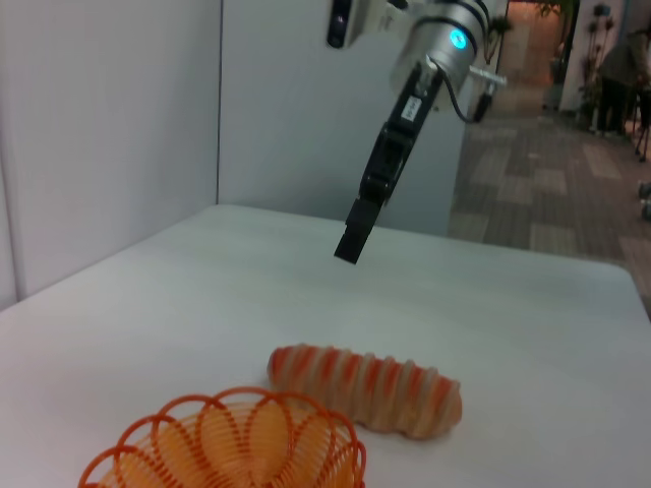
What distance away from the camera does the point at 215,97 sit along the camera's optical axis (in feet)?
2.917

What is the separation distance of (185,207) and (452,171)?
40.1cm

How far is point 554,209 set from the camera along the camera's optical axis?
3.017 metres

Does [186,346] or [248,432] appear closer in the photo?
[248,432]

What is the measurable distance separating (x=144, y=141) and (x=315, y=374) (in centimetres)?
41.7

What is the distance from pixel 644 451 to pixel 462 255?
15.22 inches

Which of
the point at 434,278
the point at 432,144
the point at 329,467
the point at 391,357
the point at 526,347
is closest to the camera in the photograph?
the point at 329,467

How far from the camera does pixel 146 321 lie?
1.842 feet

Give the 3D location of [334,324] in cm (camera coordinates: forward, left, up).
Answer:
(58.2, -1.4, -7.3)

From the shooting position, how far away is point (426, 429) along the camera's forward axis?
0.417m

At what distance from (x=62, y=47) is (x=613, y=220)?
281.3 centimetres

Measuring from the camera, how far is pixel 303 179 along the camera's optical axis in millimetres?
945

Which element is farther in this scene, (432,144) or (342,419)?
(432,144)

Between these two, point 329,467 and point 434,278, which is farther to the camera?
point 434,278

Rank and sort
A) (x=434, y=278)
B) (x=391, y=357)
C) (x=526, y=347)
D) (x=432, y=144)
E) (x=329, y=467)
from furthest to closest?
1. (x=432, y=144)
2. (x=434, y=278)
3. (x=526, y=347)
4. (x=391, y=357)
5. (x=329, y=467)

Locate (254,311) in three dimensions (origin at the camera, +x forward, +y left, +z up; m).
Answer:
(0.596, 0.062, -0.062)

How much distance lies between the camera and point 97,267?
671mm

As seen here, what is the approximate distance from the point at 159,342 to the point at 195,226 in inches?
12.70

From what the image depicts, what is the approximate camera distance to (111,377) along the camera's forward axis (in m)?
0.473

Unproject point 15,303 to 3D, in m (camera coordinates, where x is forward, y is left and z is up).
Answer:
(0.580, 0.281, -0.052)

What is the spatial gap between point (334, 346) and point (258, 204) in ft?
1.497

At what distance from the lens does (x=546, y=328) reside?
0.607 m

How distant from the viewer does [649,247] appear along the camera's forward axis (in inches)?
100.19
